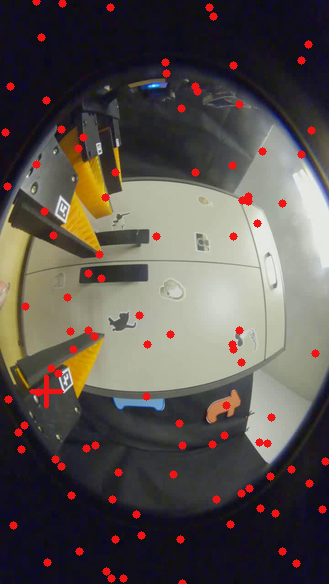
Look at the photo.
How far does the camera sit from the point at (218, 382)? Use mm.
about 224 millimetres
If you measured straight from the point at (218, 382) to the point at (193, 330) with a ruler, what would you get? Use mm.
about 125 millimetres
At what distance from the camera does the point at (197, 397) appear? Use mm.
about 559 millimetres
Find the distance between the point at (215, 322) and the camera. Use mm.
about 253 millimetres
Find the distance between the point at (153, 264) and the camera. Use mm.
about 263 millimetres
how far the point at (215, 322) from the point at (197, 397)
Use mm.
about 551 millimetres
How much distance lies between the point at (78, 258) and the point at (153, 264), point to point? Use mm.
about 177 millimetres
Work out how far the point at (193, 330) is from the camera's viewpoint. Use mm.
about 246 millimetres
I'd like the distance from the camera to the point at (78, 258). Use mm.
about 250 millimetres
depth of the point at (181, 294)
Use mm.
about 257 millimetres
